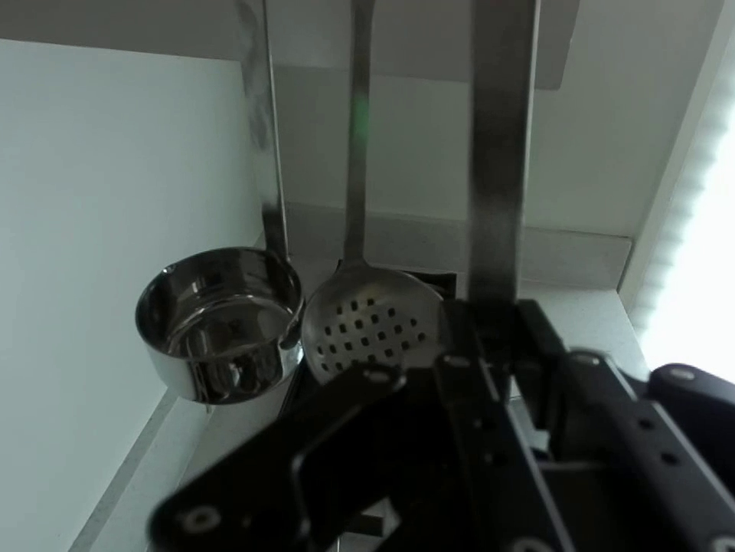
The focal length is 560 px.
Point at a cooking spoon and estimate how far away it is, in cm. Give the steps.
Position in the image: (499, 154)
Edges: (469, 151), (528, 152)
Apparent span = √((528 - 469)² + (152 - 151)²) = 59 px
True span ≈ 1.4 cm
Distance = focal length × true span / apparent span = 560 × 1.4 / 59 = 13.3 cm
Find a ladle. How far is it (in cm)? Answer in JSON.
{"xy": [219, 326], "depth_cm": 26.5}
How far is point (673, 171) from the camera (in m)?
0.950
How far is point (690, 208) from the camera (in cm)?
104.6
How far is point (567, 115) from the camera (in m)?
0.916
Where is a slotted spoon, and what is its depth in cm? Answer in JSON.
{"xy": [372, 322], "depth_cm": 26.9}
